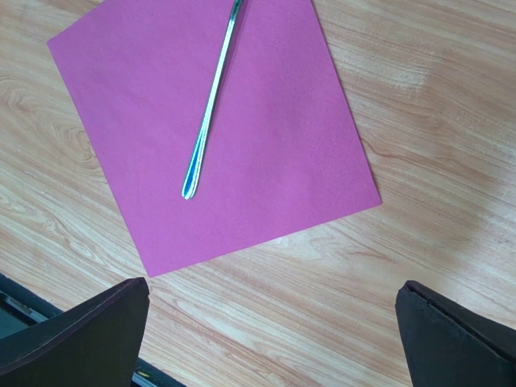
> The gripper needs to line up with the paper @ (287, 175); what side-to-side move does that take? Roughly is fine.
Something like 11 mm to the right.
> How far past the fingertips, in the pointing direction, is the paper @ (287, 175)? Roughly is fine.
136 mm along the approach axis.
